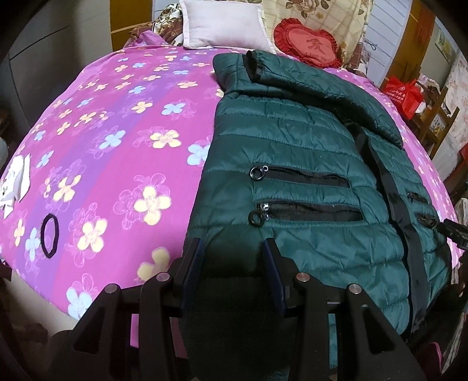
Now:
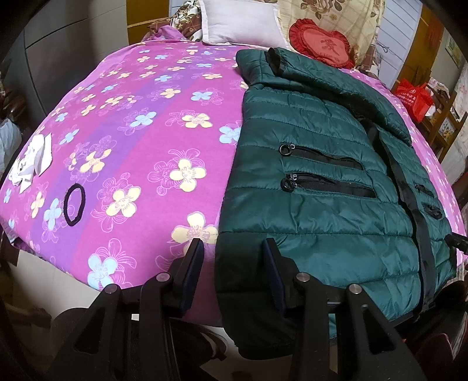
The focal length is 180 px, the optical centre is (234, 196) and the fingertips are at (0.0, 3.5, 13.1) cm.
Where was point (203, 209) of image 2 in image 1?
[166, 245]
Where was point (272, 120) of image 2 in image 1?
[244, 135]
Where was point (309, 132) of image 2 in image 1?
[287, 146]
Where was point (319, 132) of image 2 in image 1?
[299, 145]
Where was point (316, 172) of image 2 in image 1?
[292, 197]
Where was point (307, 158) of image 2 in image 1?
[283, 179]
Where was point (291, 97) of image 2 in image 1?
[268, 105]
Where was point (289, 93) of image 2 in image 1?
[267, 100]
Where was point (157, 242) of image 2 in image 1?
[124, 279]
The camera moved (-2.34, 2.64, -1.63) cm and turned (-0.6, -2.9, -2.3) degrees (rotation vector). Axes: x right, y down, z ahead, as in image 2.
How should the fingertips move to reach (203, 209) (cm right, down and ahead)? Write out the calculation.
Match in image 1: (166, 245)
Lens distortion: too large to triangulate
Depth ≈ 16.7 cm
Right of the camera = (x - centre x) * depth / focal length = (203 - 234) * 16.7 / 180 = -2.9 cm
Down from the camera = (y - centre y) * depth / focal length = (209 - 196) * 16.7 / 180 = 1.2 cm
Offset = (right, down, depth) - fingertips = (-2.9, 1.2, 16.7) - (0.0, 3.5, 13.1) = (-2.9, -2.3, 3.6) cm
Between the fingers? no
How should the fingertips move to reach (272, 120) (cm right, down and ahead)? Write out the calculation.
Match in image 1: (244, 135)
Lens distortion: too large to triangulate
Depth ≈ 20.8 cm
Right of the camera ≈ 4.8 cm
Down from the camera ≈ -9.6 cm
Offset = (right, down, depth) - fingertips = (4.8, -9.6, 20.8) - (0.0, 3.5, 13.1) = (4.8, -13.1, 7.7) cm
Between the fingers? no
